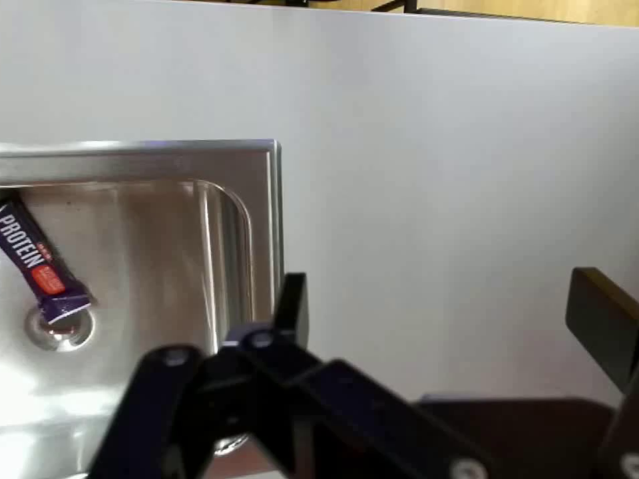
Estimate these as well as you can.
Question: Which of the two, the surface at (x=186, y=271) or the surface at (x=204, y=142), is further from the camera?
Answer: the surface at (x=186, y=271)

